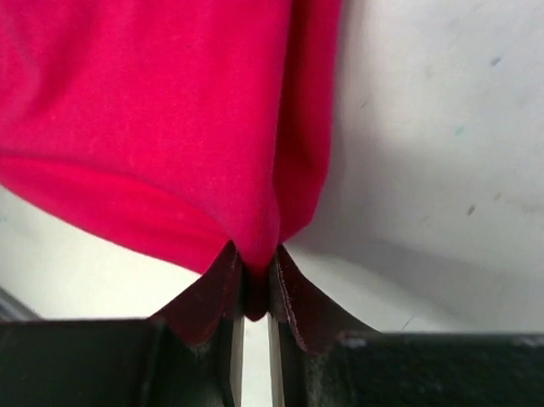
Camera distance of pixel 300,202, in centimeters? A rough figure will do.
It's 15 centimeters away.

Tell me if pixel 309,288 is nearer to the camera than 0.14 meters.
Yep.

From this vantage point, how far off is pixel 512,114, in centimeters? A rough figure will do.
Looks like 11 centimeters.

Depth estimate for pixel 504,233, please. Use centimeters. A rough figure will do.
It's roughly 13 centimeters from the lens.

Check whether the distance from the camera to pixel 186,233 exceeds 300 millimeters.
Nope.

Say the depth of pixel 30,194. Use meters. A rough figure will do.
Around 0.24 meters.

